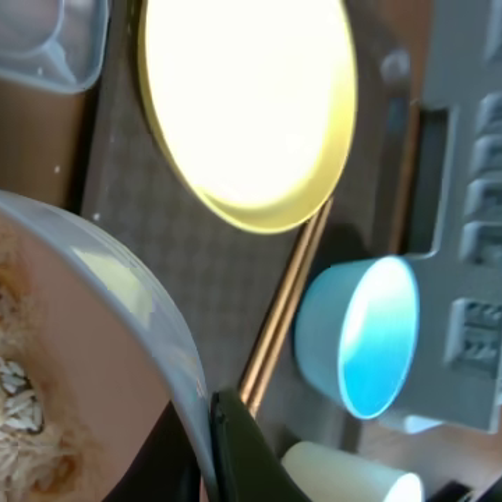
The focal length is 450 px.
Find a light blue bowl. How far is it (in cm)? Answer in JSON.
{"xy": [361, 321], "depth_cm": 38.6}
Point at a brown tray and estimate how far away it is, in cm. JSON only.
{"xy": [216, 264], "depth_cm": 27.9}
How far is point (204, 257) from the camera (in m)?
0.272
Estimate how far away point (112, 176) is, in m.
0.225
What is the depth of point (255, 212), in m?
0.288
